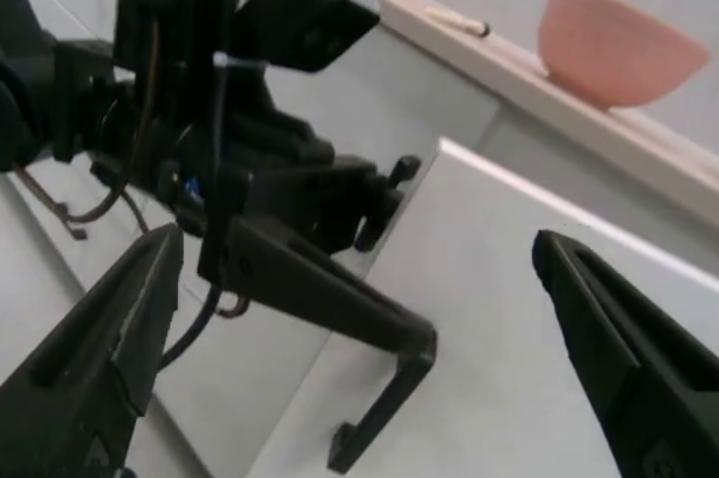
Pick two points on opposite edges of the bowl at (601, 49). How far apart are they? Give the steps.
Actual size ~ 12.7 cm
Edge pixels: (542, 19), (674, 87)
Apparent size = sqrt((674 - 542)**2 + (87 - 19)**2) = 148 px
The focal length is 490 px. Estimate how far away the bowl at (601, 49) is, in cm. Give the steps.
Depth = focal length * actual size / apparent size = 490 * 12.7 / 148 = 42.0 cm
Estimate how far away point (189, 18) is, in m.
0.192
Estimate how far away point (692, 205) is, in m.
0.302
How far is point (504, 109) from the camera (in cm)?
36.9
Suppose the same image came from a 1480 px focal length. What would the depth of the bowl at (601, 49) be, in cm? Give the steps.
Depth = focal length * actual size / apparent size = 1480 * 12.7 / 148 = 127.0 cm
